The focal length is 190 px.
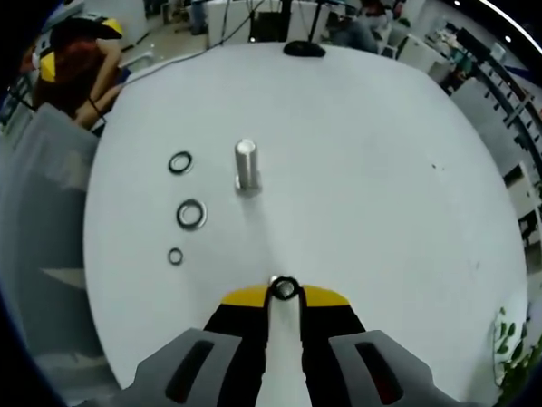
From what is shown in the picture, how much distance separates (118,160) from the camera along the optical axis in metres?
0.22

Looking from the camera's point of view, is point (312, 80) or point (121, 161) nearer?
point (121, 161)

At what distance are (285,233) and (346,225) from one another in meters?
0.07

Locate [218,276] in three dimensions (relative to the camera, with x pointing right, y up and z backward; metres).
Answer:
(-0.051, -0.072, -0.174)

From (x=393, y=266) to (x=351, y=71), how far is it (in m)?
0.44

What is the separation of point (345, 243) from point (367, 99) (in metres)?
0.30

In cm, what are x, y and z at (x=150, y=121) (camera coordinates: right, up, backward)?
(-20.1, 13.6, -25.4)

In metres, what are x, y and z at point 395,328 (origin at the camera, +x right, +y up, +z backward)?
(0.145, -0.148, -0.155)

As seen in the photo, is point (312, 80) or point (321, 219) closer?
point (321, 219)

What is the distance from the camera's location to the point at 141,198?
0.20 meters

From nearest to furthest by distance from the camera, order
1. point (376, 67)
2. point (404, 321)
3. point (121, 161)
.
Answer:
1. point (404, 321)
2. point (121, 161)
3. point (376, 67)

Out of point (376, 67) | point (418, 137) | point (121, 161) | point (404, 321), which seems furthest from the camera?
point (376, 67)

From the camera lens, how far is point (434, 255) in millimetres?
193

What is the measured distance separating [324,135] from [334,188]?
8.7 centimetres

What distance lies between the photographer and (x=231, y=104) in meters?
0.27

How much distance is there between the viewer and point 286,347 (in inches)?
5.86

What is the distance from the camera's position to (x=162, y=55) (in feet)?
4.93

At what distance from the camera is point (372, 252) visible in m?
0.19

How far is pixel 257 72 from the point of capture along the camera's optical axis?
318mm

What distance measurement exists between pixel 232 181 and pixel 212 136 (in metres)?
0.08

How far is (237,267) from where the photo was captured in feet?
0.59

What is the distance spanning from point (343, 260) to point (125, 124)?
0.40 m

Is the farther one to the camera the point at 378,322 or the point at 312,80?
the point at 312,80
